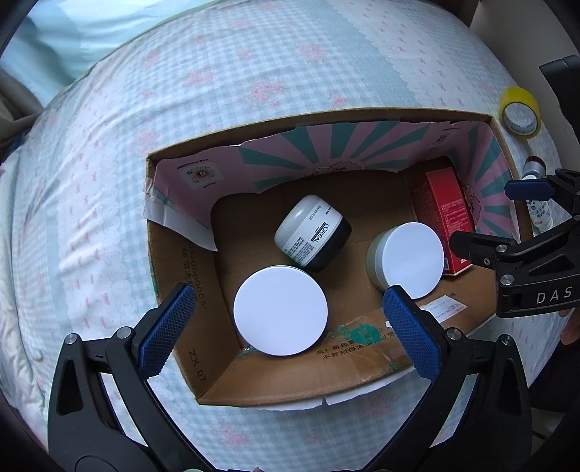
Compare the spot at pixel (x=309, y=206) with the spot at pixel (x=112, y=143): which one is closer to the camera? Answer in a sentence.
Comparing the spot at pixel (x=309, y=206) with the spot at pixel (x=112, y=143), the nearer to the camera is the spot at pixel (x=309, y=206).
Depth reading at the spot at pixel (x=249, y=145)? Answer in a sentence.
The spot at pixel (x=249, y=145) has a depth from the camera of 14.2cm.
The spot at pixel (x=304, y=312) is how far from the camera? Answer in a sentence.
The image puts the spot at pixel (x=304, y=312) at a depth of 15.2cm.
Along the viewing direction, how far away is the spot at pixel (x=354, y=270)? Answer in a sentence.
The spot at pixel (x=354, y=270) has a depth from the camera of 20.9cm.
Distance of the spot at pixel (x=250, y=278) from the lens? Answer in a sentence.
The spot at pixel (x=250, y=278) appears at a camera distance of 15.6cm.
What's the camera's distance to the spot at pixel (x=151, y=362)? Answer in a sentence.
The camera sees the spot at pixel (x=151, y=362) at a depth of 6.1cm.
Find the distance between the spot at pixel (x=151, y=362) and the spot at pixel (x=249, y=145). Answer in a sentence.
The estimated distance from the spot at pixel (x=249, y=145) to the spot at pixel (x=151, y=362) is 13.5cm.
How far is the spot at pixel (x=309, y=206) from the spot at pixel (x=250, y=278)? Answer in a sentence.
distance from the spot at pixel (x=309, y=206) to the spot at pixel (x=250, y=278) is roughly 7.0cm
